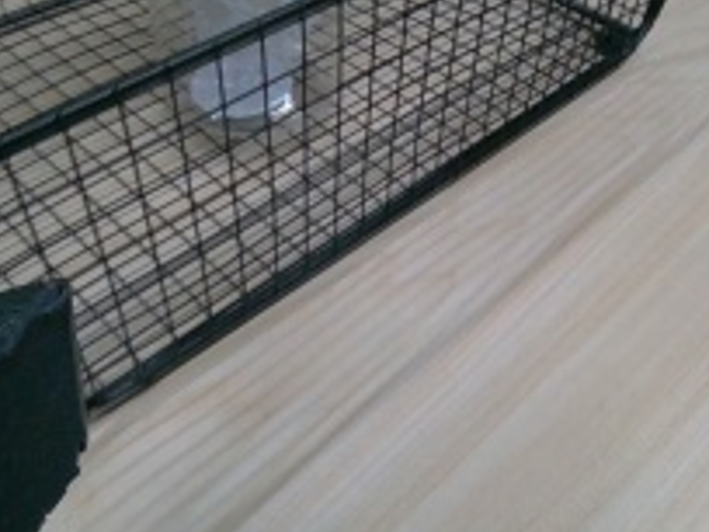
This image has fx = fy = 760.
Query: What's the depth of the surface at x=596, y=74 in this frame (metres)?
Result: 0.344 m or so.
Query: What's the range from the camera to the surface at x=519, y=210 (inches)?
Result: 11.4 in from the camera.
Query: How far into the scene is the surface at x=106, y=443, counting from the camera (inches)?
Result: 8.5 in.
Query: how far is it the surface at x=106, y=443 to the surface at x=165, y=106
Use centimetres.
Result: 15.6 cm
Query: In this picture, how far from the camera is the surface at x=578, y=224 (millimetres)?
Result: I'd estimate 286 mm.
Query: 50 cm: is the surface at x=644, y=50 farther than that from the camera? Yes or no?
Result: No
